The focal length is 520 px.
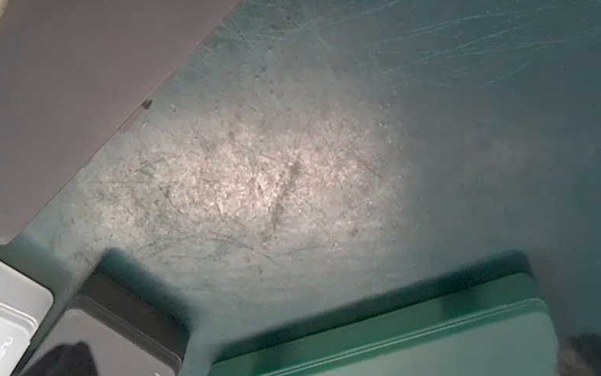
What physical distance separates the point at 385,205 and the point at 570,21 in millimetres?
121

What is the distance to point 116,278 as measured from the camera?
307 millimetres

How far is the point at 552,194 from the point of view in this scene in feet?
0.871

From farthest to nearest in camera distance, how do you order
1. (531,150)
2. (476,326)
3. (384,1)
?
(476,326)
(531,150)
(384,1)

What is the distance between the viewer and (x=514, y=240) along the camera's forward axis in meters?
0.280

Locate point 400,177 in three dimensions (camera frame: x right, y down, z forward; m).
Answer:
(0.052, -0.006, 0.267)

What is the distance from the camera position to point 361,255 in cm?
29.0

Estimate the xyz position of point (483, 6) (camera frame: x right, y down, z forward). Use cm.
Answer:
(8.3, -7.7, 22.3)

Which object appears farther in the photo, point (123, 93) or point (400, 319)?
point (400, 319)

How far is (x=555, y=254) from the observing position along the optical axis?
0.282 metres

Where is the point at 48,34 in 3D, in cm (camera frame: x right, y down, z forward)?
(-10.7, -6.2, 21.7)

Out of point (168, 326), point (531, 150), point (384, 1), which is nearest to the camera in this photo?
point (384, 1)

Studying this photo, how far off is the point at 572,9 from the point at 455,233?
119mm

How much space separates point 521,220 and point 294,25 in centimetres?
15.1

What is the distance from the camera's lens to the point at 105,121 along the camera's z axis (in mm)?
234

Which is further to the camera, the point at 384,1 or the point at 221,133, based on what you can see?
the point at 221,133

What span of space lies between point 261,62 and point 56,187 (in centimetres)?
11.1

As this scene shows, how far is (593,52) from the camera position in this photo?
230 mm

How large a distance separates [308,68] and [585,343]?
0.173 m

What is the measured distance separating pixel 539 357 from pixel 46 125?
0.265 meters

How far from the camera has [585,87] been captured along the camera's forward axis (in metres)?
0.238

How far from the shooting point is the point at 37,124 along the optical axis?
236 millimetres

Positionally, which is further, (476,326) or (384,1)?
(476,326)
